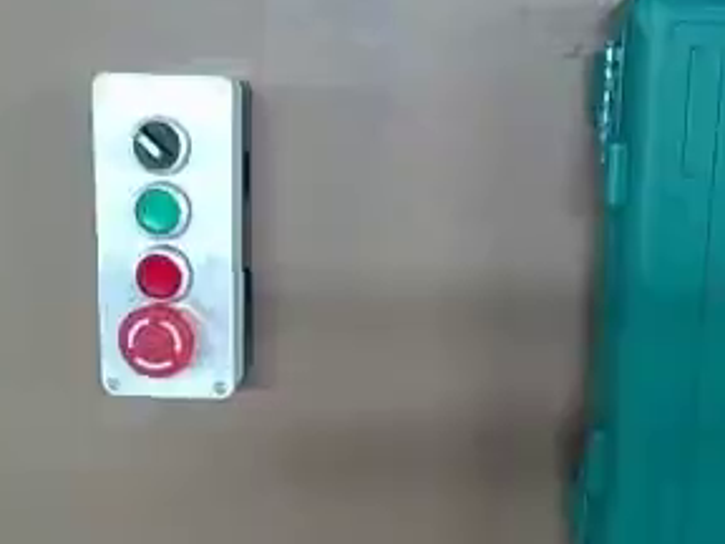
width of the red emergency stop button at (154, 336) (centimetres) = 4
